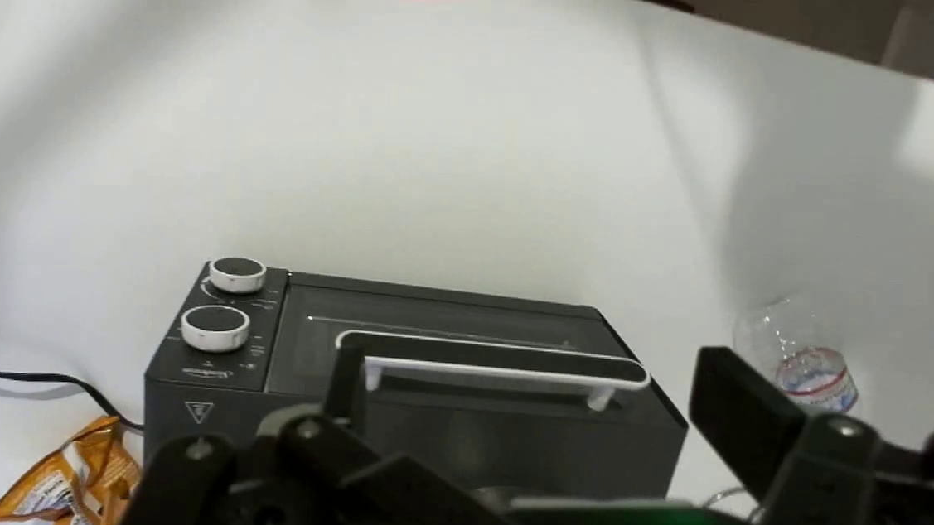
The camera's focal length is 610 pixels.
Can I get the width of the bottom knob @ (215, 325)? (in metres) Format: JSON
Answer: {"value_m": 0.042}
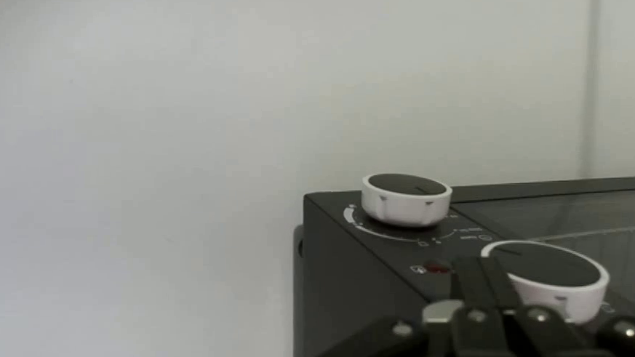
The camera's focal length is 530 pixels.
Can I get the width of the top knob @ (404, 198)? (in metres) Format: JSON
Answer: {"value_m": 0.038}
